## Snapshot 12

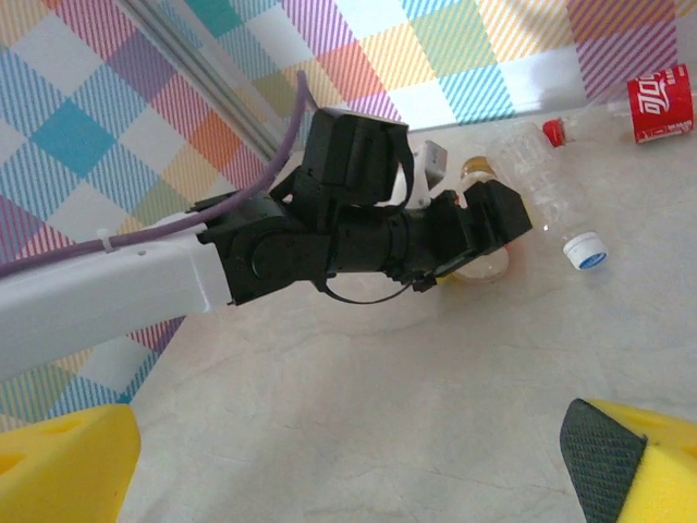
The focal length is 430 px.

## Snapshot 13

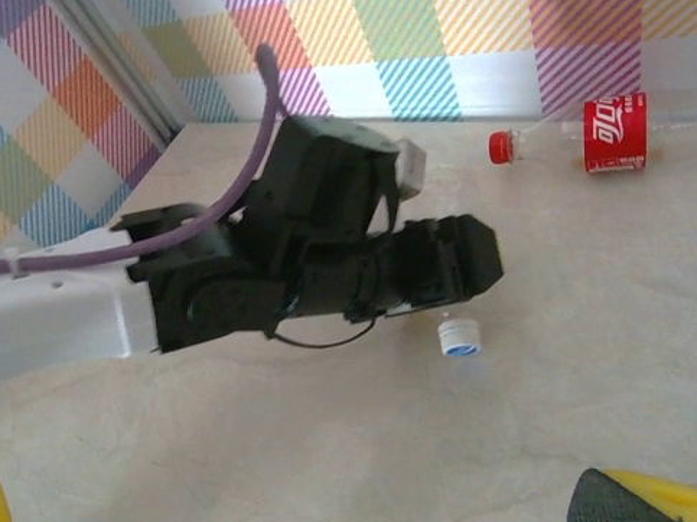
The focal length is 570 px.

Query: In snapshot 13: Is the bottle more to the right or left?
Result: Right.
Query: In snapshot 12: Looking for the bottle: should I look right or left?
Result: Right.
